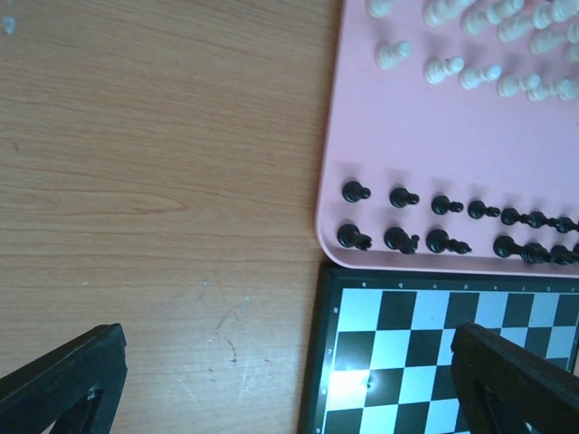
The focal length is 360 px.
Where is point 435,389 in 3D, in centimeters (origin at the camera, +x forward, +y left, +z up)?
(29.3, -12.5, -14.2)

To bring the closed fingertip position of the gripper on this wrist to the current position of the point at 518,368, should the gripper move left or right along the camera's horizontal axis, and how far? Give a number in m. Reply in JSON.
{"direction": "right", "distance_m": 0.045}

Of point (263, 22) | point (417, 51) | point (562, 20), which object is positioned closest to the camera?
point (263, 22)

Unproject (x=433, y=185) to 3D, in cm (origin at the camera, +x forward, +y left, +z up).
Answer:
(28.0, -11.7, 2.6)

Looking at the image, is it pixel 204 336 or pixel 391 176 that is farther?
pixel 391 176

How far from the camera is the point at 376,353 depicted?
0.270 metres

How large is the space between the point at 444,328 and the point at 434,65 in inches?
8.09

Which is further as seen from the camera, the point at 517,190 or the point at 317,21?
the point at 517,190

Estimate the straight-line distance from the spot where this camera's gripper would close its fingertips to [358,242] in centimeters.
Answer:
15.3

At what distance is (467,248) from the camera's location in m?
0.257

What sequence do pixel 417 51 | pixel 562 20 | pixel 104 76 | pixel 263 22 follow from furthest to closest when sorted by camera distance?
pixel 562 20 → pixel 417 51 → pixel 263 22 → pixel 104 76

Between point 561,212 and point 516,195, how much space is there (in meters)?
0.062

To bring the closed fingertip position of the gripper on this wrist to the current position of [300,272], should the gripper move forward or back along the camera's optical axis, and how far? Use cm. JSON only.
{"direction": "forward", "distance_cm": 16.4}

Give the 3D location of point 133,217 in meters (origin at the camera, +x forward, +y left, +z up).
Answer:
(0.221, 0.095, 0.001)

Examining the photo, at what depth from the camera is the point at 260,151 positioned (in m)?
0.239

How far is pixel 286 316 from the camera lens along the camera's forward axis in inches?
10.28

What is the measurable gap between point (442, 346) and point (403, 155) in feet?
0.524

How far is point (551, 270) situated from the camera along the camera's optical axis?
32.2 cm

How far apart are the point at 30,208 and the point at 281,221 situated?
15.3cm

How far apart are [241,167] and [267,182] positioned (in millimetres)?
20

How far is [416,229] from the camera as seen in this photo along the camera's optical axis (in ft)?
0.921

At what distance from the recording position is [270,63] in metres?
0.232

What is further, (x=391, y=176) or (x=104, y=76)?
(x=391, y=176)

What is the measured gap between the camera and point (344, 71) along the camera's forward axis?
244mm

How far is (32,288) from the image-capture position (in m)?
0.209

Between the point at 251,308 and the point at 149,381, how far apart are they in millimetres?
83

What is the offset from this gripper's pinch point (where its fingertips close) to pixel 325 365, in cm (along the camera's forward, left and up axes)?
(16.3, -2.8, -7.3)
